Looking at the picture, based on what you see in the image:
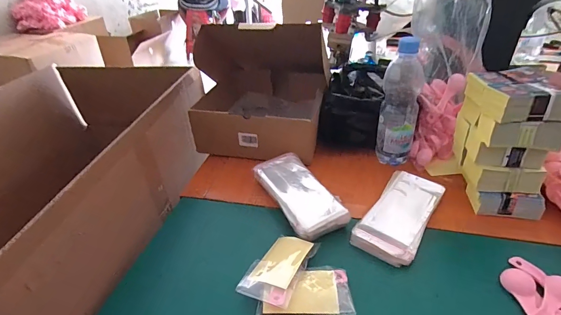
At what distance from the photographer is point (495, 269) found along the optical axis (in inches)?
17.08

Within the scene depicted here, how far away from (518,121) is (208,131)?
52.8cm

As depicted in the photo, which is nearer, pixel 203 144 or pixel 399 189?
pixel 399 189

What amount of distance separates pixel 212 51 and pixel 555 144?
2.086 ft

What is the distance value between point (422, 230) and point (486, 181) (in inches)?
5.27

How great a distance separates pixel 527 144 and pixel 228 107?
0.60 metres

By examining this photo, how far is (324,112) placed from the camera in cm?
67.7

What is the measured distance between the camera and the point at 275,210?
54.0 centimetres

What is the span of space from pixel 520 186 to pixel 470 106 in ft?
0.49

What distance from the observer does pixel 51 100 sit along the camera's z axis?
773 millimetres

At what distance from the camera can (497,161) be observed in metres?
0.49

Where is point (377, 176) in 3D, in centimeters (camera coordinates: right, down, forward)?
(18.8, 3.7, 61.8)

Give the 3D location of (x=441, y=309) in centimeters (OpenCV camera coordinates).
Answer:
(20.9, 19.7, 41.2)

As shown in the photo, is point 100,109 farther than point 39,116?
Yes

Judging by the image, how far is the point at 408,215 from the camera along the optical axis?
1.625 feet

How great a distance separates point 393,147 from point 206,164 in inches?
14.87

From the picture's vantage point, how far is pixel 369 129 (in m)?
0.67

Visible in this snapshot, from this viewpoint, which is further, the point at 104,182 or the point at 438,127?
the point at 438,127

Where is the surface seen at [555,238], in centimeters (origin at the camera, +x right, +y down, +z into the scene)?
(40.1, 11.8, 46.3)

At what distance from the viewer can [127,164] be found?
478mm

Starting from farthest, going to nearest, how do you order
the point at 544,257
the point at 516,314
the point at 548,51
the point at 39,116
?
the point at 548,51
the point at 39,116
the point at 544,257
the point at 516,314

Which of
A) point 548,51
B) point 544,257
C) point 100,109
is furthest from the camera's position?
point 548,51

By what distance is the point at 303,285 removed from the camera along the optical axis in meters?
0.40
